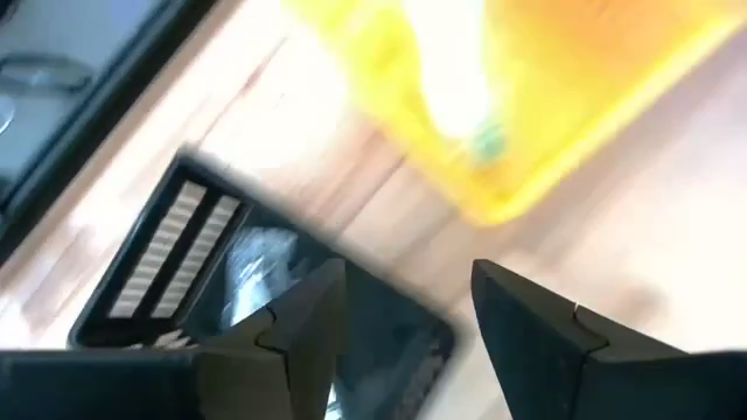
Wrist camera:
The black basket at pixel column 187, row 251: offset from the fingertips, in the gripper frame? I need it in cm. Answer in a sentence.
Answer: Move 11.4 cm to the left, 3.4 cm down and 8.9 cm forward.
